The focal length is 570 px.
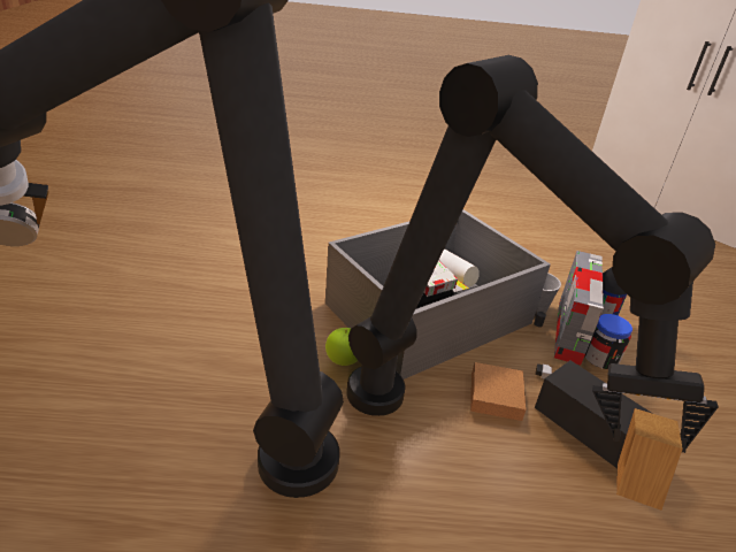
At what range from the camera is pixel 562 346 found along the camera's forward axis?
123.6 centimetres

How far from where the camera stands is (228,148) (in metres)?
0.649

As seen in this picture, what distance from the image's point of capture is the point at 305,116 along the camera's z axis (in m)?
2.472

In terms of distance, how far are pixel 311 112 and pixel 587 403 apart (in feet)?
6.226

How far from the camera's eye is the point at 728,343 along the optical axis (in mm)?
1362

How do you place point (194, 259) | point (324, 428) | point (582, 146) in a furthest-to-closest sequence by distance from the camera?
point (194, 259)
point (324, 428)
point (582, 146)

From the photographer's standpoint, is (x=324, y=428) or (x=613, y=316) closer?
(x=324, y=428)

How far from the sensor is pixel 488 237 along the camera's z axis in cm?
139.4

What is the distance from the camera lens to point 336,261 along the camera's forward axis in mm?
1252

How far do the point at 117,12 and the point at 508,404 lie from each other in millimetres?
893

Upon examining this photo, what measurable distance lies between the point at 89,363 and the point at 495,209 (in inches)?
50.52

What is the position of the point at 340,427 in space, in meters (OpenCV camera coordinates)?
(-0.050, 0.279, 1.043)

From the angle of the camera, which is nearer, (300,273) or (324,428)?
(300,273)

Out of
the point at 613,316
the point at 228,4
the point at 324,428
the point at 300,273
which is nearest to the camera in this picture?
the point at 228,4

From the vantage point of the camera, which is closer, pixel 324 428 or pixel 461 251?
pixel 324 428

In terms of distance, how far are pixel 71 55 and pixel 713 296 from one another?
1587 millimetres

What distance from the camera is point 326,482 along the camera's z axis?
0.920 metres

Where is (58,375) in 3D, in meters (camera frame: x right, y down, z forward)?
(-0.597, 0.192, 1.088)

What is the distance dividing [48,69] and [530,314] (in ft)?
3.508

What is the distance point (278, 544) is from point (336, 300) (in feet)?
1.884

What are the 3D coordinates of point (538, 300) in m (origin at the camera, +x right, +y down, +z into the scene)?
(0.399, 0.058, 1.320)

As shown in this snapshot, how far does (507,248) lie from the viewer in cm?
134.9

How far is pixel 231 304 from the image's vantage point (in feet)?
4.333
